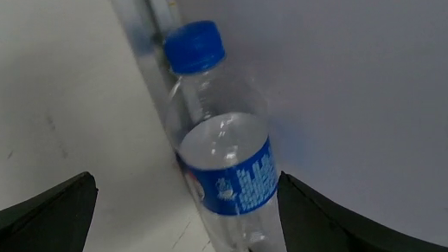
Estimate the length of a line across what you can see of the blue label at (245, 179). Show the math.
Real span ≈ 5.2 cm
Edge pixels: (198, 195), (275, 170)
Apparent span = √((275 − 198)² + (195 − 170)²) = 81 px
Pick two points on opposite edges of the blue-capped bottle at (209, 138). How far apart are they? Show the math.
Real span ≈ 5.9 cm
Edge pixels: (177, 153), (265, 115)
Apparent span = √((265 − 177)² + (153 − 115)²) = 96 px
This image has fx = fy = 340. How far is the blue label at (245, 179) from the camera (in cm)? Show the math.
Depth = focal length × real span ÷ apparent span = 340 × 5.2 ÷ 81 = 21.8 cm
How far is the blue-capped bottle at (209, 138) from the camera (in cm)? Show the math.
Depth = focal length × real span ÷ apparent span = 340 × 5.9 ÷ 96 = 20.9 cm
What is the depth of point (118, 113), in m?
0.186
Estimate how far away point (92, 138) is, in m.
0.182
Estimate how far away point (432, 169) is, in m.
0.144
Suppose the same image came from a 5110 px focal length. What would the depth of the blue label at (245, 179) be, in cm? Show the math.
Depth = focal length × real span ÷ apparent span = 5110 × 5.2 ÷ 81 = 328.0 cm
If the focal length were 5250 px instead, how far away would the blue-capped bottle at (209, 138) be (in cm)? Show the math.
Depth = focal length × real span ÷ apparent span = 5250 × 5.9 ÷ 96 = 322.7 cm
